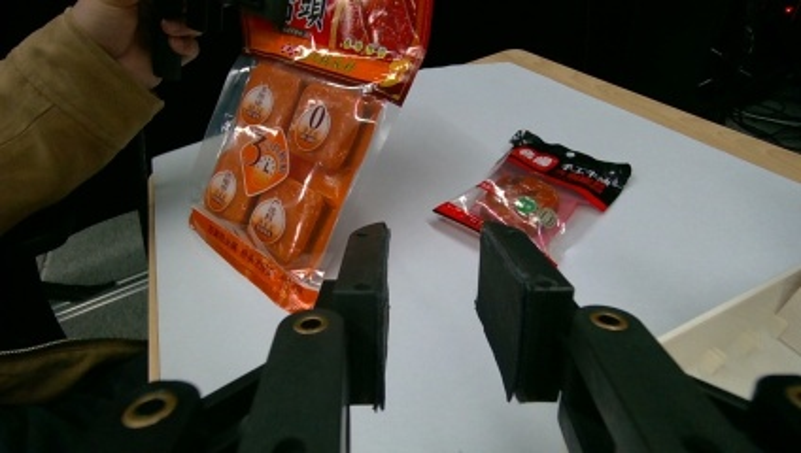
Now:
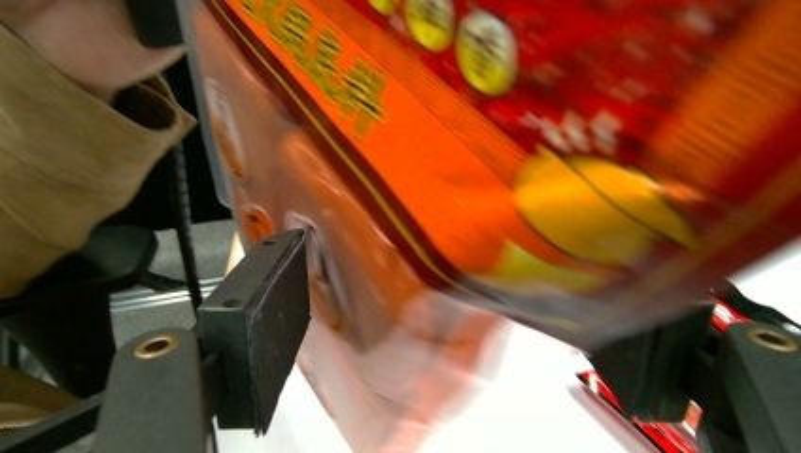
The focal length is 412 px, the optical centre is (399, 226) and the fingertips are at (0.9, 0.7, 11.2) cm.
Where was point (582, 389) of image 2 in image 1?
[438, 219]
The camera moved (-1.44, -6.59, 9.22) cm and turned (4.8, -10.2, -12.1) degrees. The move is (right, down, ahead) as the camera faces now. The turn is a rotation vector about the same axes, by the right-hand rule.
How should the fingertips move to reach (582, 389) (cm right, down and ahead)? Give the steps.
In image 1: (438, 219)
Lens distortion: small
Without the rotation = (438, 219) rotated by (-4.8, 10.2, 12.1) degrees = (511, 270)
Parallax in y = 270 - 389 = -119 px
Pixels from centre = 270 - 226 = 44 px
Depth = (focal length * move down - pixels from centre * move ahead) / parallax = (412 * (-6.59) - 44 * 9.22) / (-119) = (-2715.08 - 405.68) / (-119) = -3120.76 / (-119) = 26.2 cm
Right of the camera: about 11.8 cm
Down from the camera: about 10.5 cm
From the fingertips = (right, down, depth) - fingertips = (11.8, 10.5, 26.2) - (0.9, 0.7, 11.2) = (10.9, 9.8, 15.0) cm
Between the fingers? no
